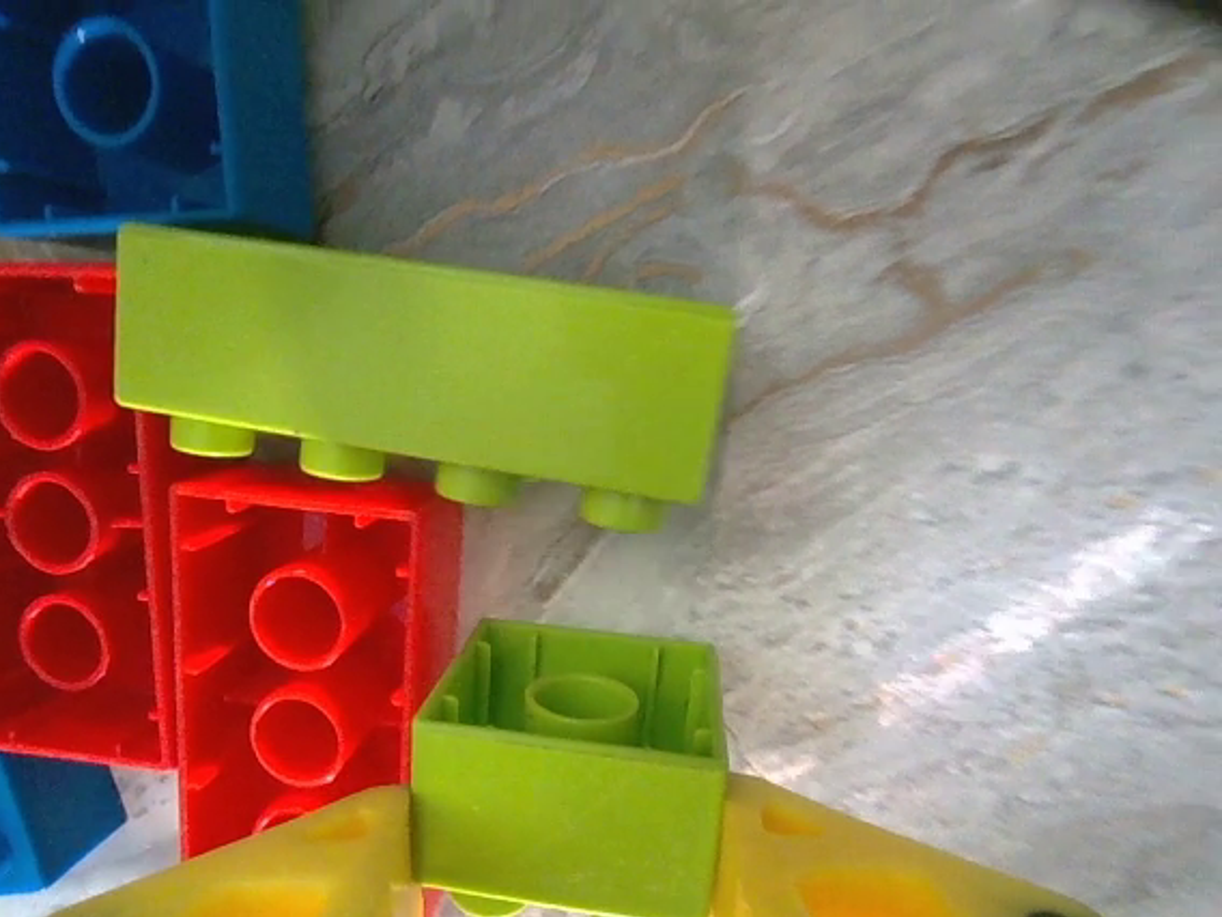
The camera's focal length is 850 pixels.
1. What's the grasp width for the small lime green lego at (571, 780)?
Roughly 1.2 inches.
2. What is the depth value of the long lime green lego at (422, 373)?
Roughly 3.3 inches.
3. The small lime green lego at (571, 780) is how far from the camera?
3.3 inches from the camera.
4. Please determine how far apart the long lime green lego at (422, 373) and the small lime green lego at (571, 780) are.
I'd say 1.7 inches.
